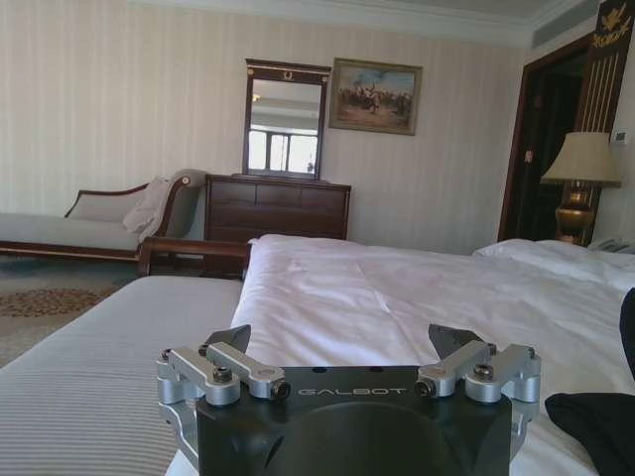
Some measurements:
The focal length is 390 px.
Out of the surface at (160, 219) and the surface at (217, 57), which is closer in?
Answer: The surface at (160, 219), I think.
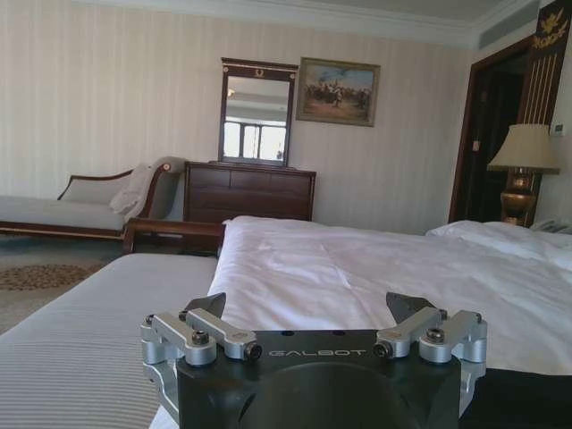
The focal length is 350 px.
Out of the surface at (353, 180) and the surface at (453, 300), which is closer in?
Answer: The surface at (453, 300), I think.
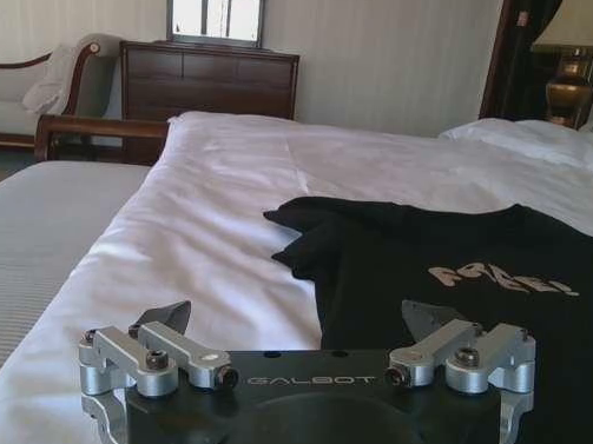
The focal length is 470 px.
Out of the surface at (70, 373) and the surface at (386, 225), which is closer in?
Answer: The surface at (70, 373), I think.
